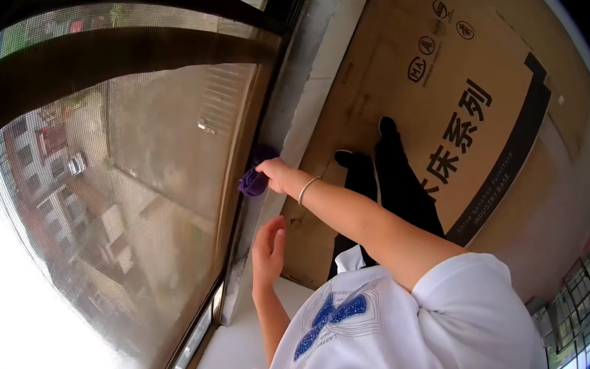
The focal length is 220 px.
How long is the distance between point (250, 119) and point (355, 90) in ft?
2.562

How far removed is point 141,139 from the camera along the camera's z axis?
20.240ft

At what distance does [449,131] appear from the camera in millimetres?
1002

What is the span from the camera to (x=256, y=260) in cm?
39.4

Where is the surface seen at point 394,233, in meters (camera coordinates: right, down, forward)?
(0.133, 0.062, 0.270)

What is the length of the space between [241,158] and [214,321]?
1.294 m

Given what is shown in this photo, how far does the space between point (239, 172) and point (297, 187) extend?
20.1 cm

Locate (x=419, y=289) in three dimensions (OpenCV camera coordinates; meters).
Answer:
(0.127, 0.102, 0.180)

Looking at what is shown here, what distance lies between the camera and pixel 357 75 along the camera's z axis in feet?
3.344

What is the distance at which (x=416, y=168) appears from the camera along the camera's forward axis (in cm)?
116.8

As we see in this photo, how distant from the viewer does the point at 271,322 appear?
35.9 centimetres

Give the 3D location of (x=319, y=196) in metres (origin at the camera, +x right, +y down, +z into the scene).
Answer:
(0.042, 0.021, 0.386)

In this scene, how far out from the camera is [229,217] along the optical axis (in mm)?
659

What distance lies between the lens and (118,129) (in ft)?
20.975

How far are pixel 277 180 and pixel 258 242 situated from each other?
13.6 centimetres

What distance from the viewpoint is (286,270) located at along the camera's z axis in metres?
1.722
